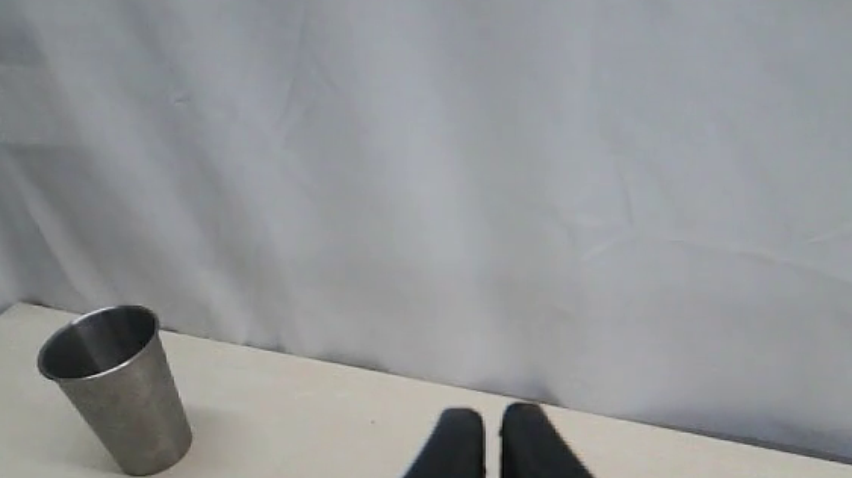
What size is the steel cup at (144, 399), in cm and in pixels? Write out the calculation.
Actual size ≈ 13.8 cm
Endpoints: (77, 320), (186, 449)
Size in the image = √((186 - 77)² + (449 - 320)²) = 169 px
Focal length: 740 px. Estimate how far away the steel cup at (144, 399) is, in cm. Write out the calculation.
Distance = focal length · actual size / size in the image = 740 · 13.8 / 169 = 60.4 cm
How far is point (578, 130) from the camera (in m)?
0.496
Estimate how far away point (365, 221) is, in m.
0.604
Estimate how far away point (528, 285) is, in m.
0.583
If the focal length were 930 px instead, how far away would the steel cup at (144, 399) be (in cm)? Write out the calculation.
Distance = focal length · actual size / size in the image = 930 · 13.8 / 169 = 75.9 cm
